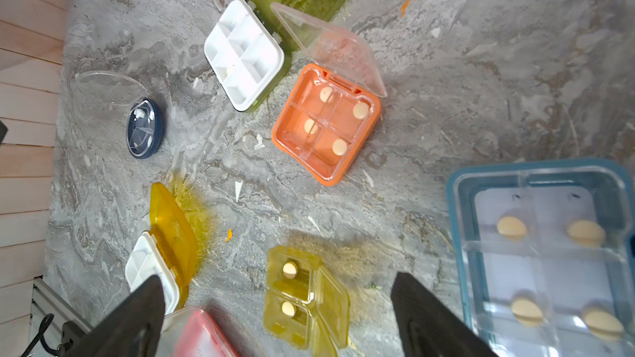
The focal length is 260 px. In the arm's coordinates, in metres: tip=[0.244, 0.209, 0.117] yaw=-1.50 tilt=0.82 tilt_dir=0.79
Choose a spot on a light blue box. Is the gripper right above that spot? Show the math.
Light blue box: at (551, 255)
Spot straight below the gripper: (370, 236)
Gap right in the image ≈ 0.090 m
Gap up in the image ≈ 0.003 m
Image right, in the arm's axes = (cos(yaw), sin(yaw)) = (cos(-1.50), sin(-1.50)) = (0.071, -0.997)
Image up, in the arm's axes = (-sin(yaw), cos(yaw)) = (0.997, 0.071)
Move = gap right · image right + gap up · image up = 0.090 · (0.071, -0.997) + 0.003 · (0.997, 0.071) = (0.009, -0.090) m
New position = tip + move = (0.244, 0.209) + (0.009, -0.090) = (0.253, 0.119) m
Distance to move = √(0.009² + (-0.090)²) = 0.090 m
Lined up (within 0.02 m)? 0.090 ≥ 0.02, so no
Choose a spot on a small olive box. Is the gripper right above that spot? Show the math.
Small olive box: at (303, 298)
Spot straight below the gripper: (370, 236)
Gap right in the image ≈ -0.041 m
Gap up in the image ≈ -0.040 m
Image right, in the arm's axes = (cos(yaw), sin(yaw)) = (cos(-1.50), sin(-1.50)) = (0.071, -0.997)
Image up, in the arm's axes = (-sin(yaw), cos(yaw)) = (0.997, 0.071)
Move = gap right · image right + gap up · image up = -0.041 · (0.071, -0.997) + (-0.040) · (0.997, 0.071) = (-0.043, 0.038) m
New position = tip + move = (0.244, 0.209) + (-0.043, 0.038) = (0.201, 0.247) m
Distance to move = √((-0.043)² + 0.038²) = 0.057 m
Lined up (within 0.02 m)? 0.057 ≥ 0.02, so no
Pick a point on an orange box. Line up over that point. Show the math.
Orange box: at (325, 123)
Spot straight below the gripper: (370, 236)
Gap right in the image ≈ -0.028 m
Gap up in the image ≈ 0.077 m
Image right, in the arm's axes = (cos(yaw), sin(yaw)) = (cos(-1.50), sin(-1.50)) = (0.071, -0.997)
Image up, in the arm's axes = (-sin(yaw), cos(yaw)) = (0.997, 0.071)
Move = gap right · image right + gap up · image up = -0.028 · (0.071, -0.997) + 0.077 · (0.997, 0.071) = (0.075, 0.033) m
New position = tip + move = (0.244, 0.209) + (0.075, 0.033) = (0.319, 0.242) m
Distance to move = √(0.075² + 0.033²) = 0.082 m
Lined up to begin with (within 0.02 m)? 0.082 ≥ 0.02, so no
